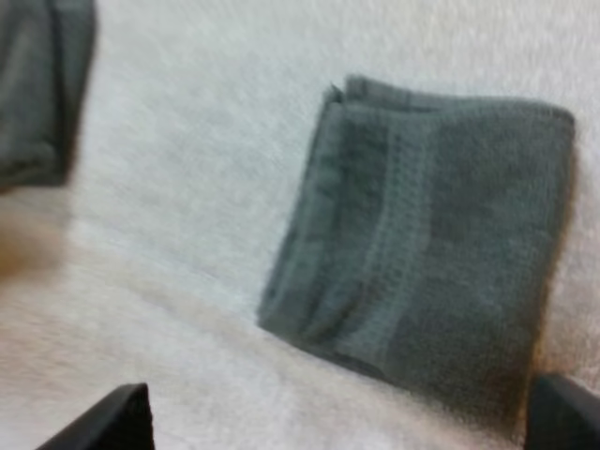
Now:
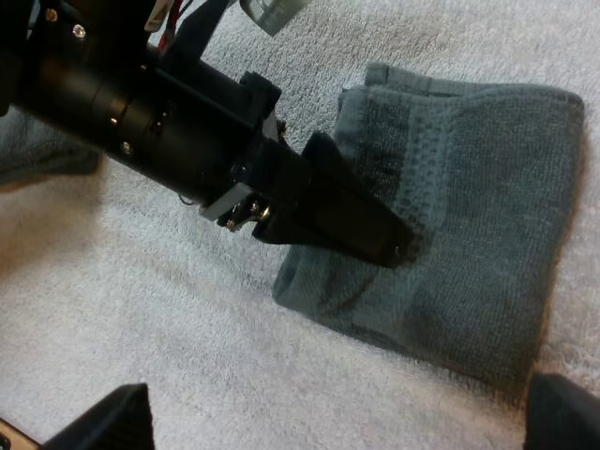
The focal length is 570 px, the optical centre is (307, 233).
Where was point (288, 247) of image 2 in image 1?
[270, 269]
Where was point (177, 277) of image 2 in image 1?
[156, 299]
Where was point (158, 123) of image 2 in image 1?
moved
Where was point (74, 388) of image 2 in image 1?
[51, 414]
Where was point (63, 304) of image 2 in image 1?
[36, 325]
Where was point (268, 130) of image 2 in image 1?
moved
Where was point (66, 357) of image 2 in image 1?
[41, 381]
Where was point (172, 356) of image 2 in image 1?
[152, 382]
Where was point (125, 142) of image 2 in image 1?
moved
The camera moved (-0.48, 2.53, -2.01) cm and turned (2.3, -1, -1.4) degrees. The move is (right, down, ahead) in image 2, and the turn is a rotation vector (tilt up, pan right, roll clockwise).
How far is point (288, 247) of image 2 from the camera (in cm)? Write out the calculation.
In image 1: (270, 269)
Lens distortion: small
With the camera's turn undone = (270, 269) rotated by (-2.3, 1, 1.4) degrees = (279, 291)
Shift in y = 291 - 247 = 44 px
Pixels from centre = 291 - 233 = 58 px
Depth = (focal length * move down - pixels from centre * move ahead) / shift = (570 * 2.53 - 58 * (-2.01)) / 44 = (1442.1 - (-116.58)) / 44 = 1558.68 / 44 = 35.4 cm
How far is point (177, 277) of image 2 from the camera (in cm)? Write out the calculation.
In image 1: (156, 299)
Lens distortion: small
With the camera's turn undone = (156, 299) rotated by (-2.3, 1, 1.4) degrees = (164, 318)
Shift in y = 318 - 277 = 41 px
Pixels from centre = 318 - 233 = 85 px
Depth = (focal length * move down - pixels from centre * move ahead) / shift = (570 * 2.53 - 85 * (-2.01)) / 41 = (1442.1 - (-170.85)) / 41 = 1612.95 / 41 = 39.3 cm
